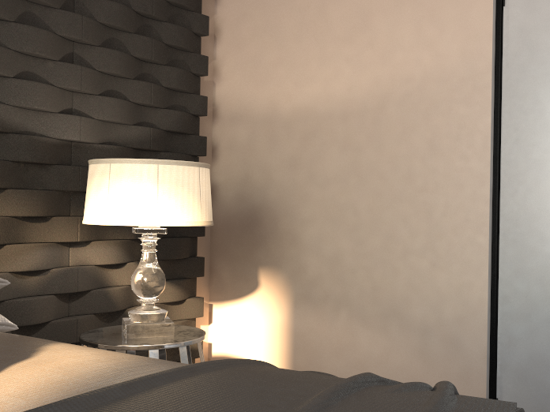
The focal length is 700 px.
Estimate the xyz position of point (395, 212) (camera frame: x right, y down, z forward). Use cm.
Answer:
(54, 3, 310)

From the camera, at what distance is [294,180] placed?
3396 millimetres

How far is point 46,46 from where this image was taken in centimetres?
267

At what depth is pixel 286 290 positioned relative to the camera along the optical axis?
3413mm

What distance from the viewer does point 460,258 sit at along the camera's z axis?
293 cm

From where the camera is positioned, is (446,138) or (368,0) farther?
(368,0)

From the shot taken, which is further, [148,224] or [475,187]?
[475,187]

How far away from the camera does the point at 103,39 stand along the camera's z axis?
9.68ft

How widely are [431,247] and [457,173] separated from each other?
34 centimetres

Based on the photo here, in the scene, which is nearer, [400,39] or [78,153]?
[78,153]

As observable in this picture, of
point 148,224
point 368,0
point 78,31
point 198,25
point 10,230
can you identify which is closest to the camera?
point 148,224

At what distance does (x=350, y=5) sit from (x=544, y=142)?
1.11 meters

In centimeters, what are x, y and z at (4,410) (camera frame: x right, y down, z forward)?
(-42, 32, 113)

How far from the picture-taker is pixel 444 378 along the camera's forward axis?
2963 mm

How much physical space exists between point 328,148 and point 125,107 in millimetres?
939

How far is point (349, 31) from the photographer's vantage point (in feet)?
10.6

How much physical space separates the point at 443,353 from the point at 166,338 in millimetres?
1217

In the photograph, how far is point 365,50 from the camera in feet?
10.5

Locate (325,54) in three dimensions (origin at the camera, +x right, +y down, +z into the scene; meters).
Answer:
(0.24, -0.72, 3.31)

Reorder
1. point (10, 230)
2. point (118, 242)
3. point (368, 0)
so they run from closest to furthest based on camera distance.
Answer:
point (10, 230) → point (118, 242) → point (368, 0)

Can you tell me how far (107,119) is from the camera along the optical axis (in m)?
2.94

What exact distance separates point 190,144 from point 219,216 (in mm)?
439

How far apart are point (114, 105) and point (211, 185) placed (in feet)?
2.78
